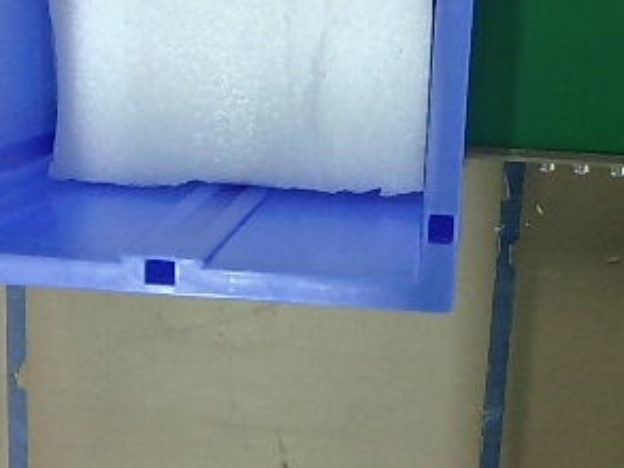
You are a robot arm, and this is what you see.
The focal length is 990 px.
does the camera sit more than 25 centimetres from the spot at (175, 407) -> yes
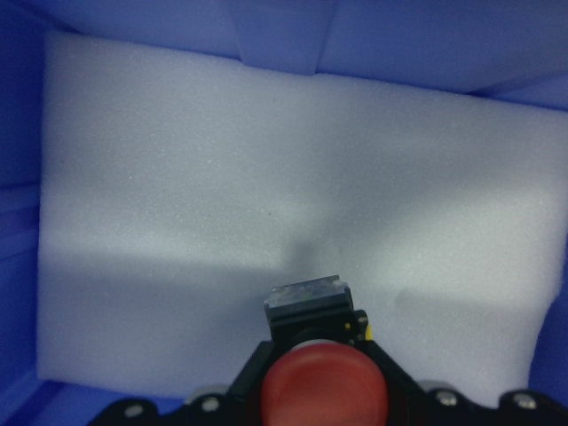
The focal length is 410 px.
does the camera sit more than 30 centimetres from the spot at (387, 307) -> no
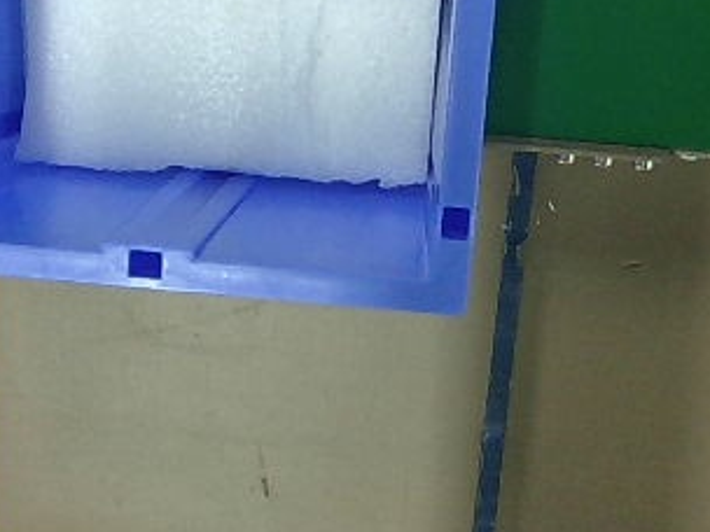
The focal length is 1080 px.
does the camera sit more than 30 centimetres from the spot at (580, 297) -> yes
